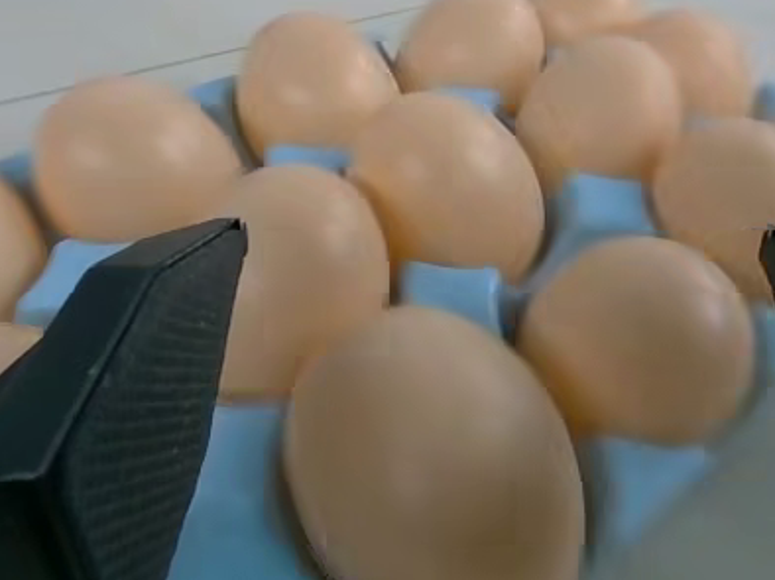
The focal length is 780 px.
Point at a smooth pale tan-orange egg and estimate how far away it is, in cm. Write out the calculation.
Pixel: (427, 453)
Endpoints: (310, 542), (560, 417)
Span in pixels = sqrt((560 - 310)^2 + (542 - 417)^2) = 280 px
True span: about 4.0 cm
Depth = focal length * true span / span in pixels = 780 * 4.0 / 280 = 11.1 cm
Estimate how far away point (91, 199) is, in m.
0.152
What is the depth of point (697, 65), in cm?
21.4
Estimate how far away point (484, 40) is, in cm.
20.8
